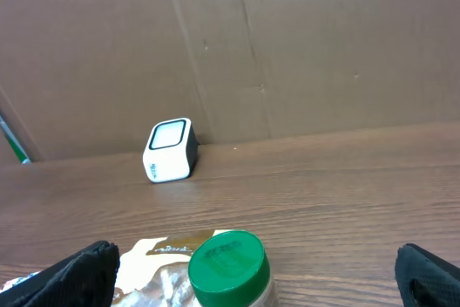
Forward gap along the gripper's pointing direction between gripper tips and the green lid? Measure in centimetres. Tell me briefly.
9.0 centimetres along the approach axis.
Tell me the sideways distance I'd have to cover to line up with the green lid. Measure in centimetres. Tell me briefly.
2.7 centimetres to the left or so.
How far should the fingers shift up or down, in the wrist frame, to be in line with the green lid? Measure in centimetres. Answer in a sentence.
Shift 10.4 centimetres down to line up.
